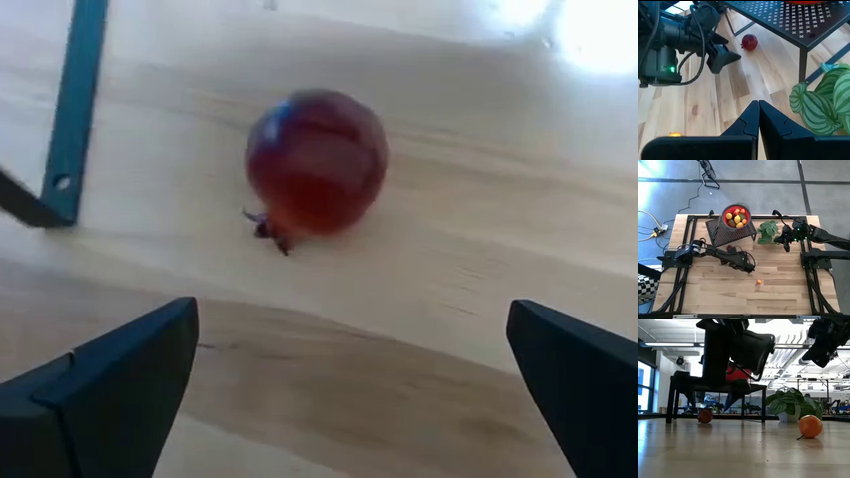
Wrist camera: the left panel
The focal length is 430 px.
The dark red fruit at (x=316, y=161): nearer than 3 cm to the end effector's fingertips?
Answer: No.
